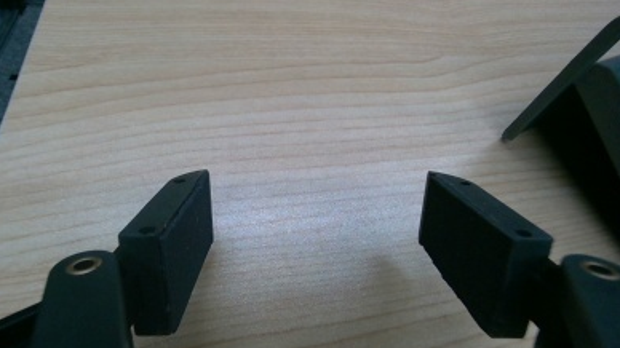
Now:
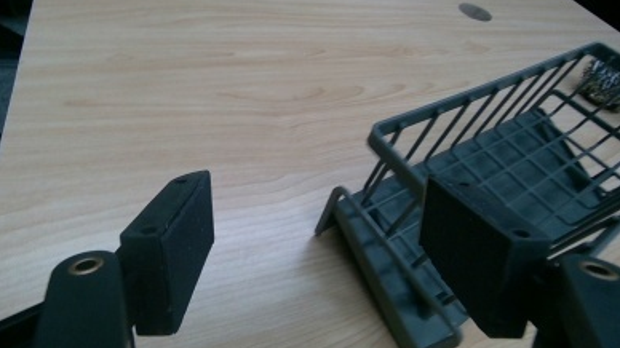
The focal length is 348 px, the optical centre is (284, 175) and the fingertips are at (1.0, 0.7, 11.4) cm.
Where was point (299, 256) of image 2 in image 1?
[481, 167]
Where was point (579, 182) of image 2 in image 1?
out of view
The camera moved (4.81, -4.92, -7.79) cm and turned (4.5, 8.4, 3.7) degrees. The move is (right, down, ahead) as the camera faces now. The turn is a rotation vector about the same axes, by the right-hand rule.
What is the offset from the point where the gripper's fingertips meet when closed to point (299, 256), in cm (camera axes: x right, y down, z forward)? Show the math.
Same point in image 1: (481, 167)
Lens distortion: small
Corrected for the turn = (481, 167) rotated by (-4.5, -8.4, -3.7) degrees = (418, 184)
Disparity in x = 418 - 299 = 119 px
Pixels from centre = 418 - 284 = 134 px
Depth = (focal length × move right - pixels from centre × move ahead) / disparity = (348 × 4.81 - 134 × (-7.79)) / 119 = (1673.88 - (-1043.86)) / 119 = 2717.74 / 119 = 22.8 cm
Right of the camera = (x - centre x) × depth / focal length = (299 - 284) × 22.8 / 348 = 1.0 cm
Down from the camera = (y - centre y) × depth / focal length = (256 - 175) × 22.8 / 348 = 5.3 cm
From the fingertips = (right, down, depth) - fingertips = (1.0, 5.3, 22.8) - (1.0, 0.7, 11.4) = (0.0, 4.6, 11.4) cm
Would the fingertips close on that exact spot? no
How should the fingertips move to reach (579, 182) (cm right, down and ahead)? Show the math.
Same point in image 1: out of view, so can't triangulate
Depth by eye ≈ 26.8 cm
Right of the camera ≈ 23.0 cm
Down from the camera ≈ 0.5 cm
From the fingertips = (right, down, depth) - fingertips = (23.0, 0.5, 26.8) - (1.0, 0.7, 11.4) = (22.0, -0.2, 15.4) cm
Would the fingertips close on that exact spot? no
